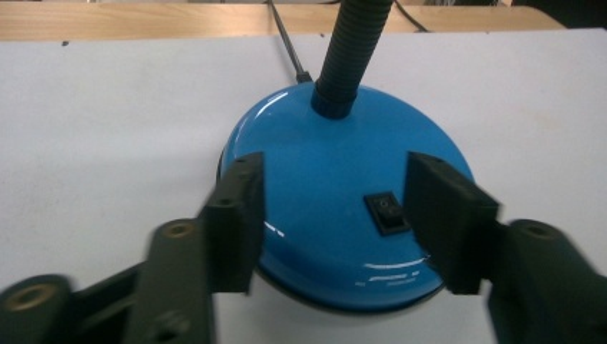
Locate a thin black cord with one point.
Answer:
(287, 43)

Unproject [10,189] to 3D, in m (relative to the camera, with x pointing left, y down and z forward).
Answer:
(0.141, 0.008, 0.148)

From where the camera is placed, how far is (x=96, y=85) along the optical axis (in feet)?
0.660

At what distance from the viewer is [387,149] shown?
0.166m

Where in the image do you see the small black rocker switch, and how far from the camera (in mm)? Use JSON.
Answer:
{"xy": [390, 212], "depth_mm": 139}

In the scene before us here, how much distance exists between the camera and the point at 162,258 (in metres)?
0.062

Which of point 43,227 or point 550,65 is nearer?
point 43,227

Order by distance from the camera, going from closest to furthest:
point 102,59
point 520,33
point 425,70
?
point 102,59 < point 425,70 < point 520,33

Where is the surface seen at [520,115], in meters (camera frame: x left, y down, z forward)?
(-0.178, -0.047, 0.253)

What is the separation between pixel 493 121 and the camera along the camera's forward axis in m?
0.243

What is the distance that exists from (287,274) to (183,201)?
0.067 m

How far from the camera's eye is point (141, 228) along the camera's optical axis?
0.481ft

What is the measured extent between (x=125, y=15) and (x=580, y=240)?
388mm

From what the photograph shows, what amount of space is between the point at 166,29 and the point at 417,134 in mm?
237

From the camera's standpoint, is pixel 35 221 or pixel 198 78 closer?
pixel 35 221

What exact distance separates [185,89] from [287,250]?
142mm

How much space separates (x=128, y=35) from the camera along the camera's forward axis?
26.1 centimetres

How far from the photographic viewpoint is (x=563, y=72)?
0.310 metres

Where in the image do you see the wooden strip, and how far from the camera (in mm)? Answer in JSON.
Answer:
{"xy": [143, 17], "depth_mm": 282}

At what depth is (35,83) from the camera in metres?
0.194
